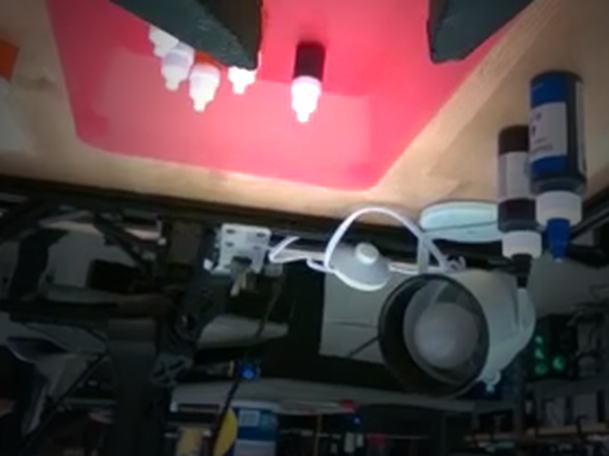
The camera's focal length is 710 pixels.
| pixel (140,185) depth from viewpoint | 72 centimetres |
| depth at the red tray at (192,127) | 46 centimetres |
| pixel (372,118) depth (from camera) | 46 centimetres |
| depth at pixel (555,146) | 40 centimetres |
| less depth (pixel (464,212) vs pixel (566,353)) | pixel (464,212) |
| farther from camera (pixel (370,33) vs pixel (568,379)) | pixel (568,379) |
